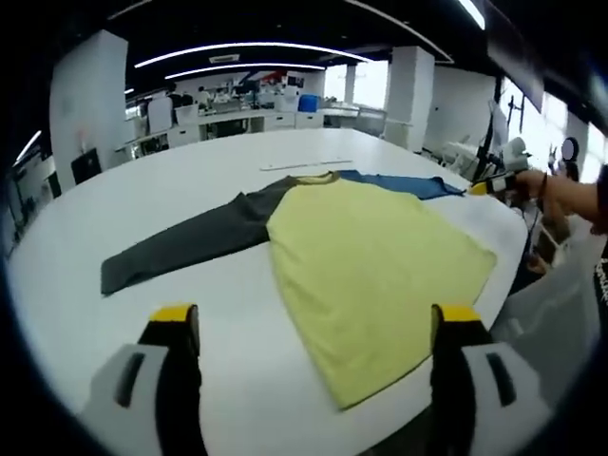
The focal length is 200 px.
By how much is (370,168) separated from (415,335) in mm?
510

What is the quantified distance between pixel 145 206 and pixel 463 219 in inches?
29.78

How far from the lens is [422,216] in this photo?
37.2 centimetres

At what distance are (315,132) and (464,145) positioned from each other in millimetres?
2216

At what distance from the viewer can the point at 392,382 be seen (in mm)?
132

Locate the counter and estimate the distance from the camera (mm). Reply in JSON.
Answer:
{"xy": [190, 180], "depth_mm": 469}

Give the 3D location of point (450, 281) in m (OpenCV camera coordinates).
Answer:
(0.201, 0.085, 0.232)

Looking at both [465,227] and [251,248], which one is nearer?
[251,248]

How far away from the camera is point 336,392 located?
128mm

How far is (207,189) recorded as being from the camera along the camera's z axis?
0.43 m

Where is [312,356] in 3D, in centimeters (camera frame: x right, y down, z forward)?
(0.0, 12.6, 15.9)

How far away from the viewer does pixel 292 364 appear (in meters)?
0.15

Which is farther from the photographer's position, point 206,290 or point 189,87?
point 189,87

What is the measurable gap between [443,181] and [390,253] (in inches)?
16.89

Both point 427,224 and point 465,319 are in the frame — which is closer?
point 465,319

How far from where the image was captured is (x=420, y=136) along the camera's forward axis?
3.94 meters

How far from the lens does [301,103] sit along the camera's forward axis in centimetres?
244.4

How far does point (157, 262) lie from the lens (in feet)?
0.76
